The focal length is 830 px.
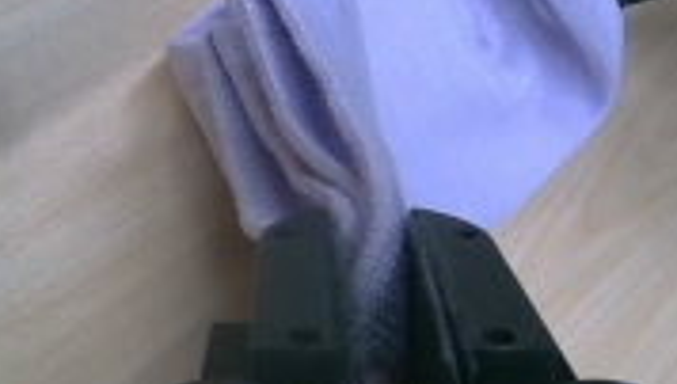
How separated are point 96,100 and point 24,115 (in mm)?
15

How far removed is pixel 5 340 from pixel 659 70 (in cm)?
21.5

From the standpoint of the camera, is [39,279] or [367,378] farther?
[39,279]

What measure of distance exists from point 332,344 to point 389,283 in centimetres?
2.9

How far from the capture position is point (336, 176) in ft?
0.386

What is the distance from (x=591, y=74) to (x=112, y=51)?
0.112 m

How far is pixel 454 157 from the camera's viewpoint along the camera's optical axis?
0.610 feet

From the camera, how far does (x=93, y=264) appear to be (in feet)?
0.508

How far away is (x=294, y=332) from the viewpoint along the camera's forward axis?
0.080m

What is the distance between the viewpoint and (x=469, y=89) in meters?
0.189

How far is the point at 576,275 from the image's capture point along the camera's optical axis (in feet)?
0.762

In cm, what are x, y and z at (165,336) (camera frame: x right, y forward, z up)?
(-3.4, 16.0, -2.9)

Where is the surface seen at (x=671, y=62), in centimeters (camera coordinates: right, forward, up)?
(10.7, 27.5, 4.1)

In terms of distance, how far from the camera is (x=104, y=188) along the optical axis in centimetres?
15.9

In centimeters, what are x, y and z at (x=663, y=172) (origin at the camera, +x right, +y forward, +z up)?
(10.0, 26.2, 0.6)

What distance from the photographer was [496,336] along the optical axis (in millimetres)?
81

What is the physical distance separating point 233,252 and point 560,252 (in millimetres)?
101

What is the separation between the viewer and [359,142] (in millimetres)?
112

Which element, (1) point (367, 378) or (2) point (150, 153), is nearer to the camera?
(1) point (367, 378)

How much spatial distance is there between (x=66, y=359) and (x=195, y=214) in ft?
0.128
